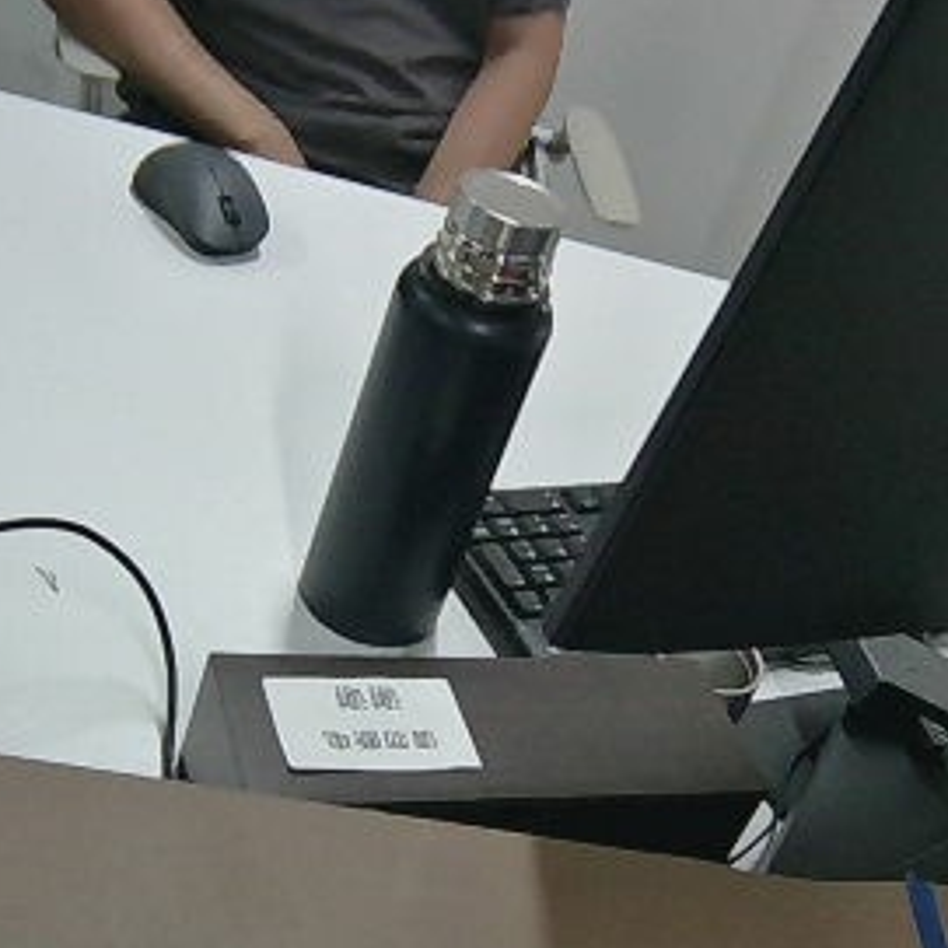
Q1. depth from camera for the black bottle
Tell me briefly.
A1. 664 millimeters or so.

Q2. In the real world, how wide is the black bottle? Tell me briefly.
A2. That'd be about 66 millimeters.

Q3. What's the depth of the mouse in this frame? Tell me briefly.
A3. Depth: 1009 millimeters.

